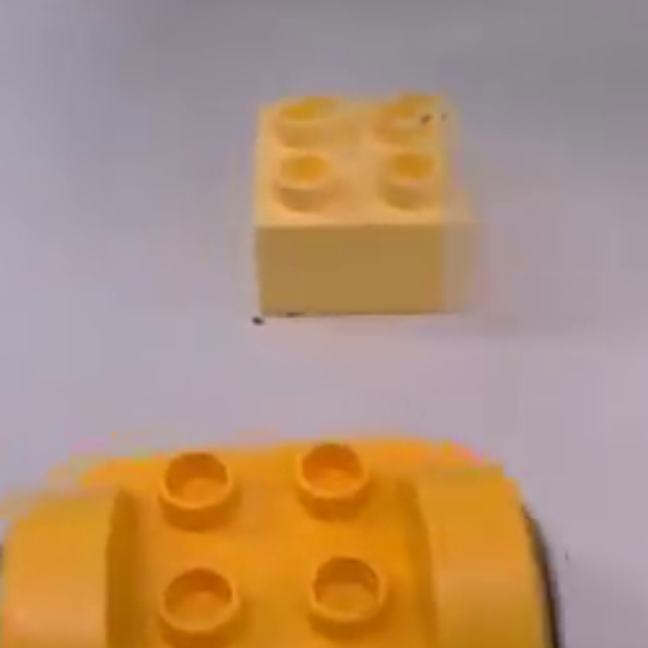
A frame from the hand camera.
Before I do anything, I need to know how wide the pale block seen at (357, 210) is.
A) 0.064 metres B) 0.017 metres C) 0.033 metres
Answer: C
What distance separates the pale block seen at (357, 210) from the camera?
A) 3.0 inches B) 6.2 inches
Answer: B
